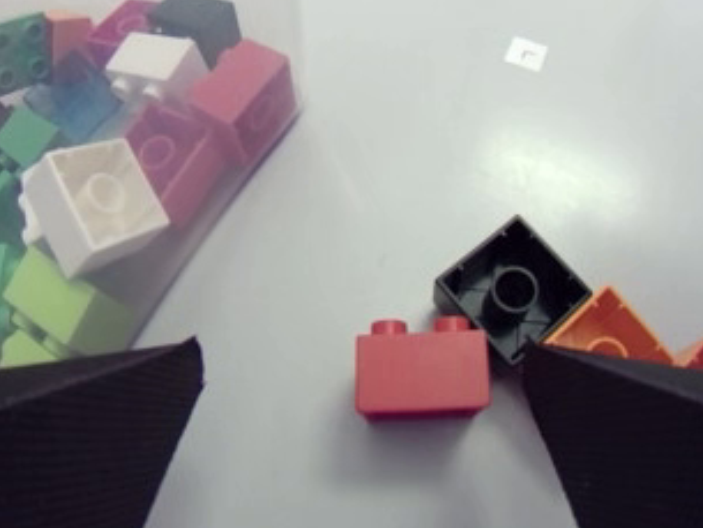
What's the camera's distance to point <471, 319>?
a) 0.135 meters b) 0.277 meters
a
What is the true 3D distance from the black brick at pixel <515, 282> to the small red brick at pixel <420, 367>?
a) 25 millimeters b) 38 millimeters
b
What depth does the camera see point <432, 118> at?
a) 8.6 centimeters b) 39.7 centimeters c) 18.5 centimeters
c
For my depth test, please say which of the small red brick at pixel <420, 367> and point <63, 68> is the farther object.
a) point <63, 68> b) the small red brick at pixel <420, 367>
b
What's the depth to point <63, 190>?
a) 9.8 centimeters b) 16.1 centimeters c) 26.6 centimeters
a
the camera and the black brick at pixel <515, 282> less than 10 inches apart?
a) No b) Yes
b
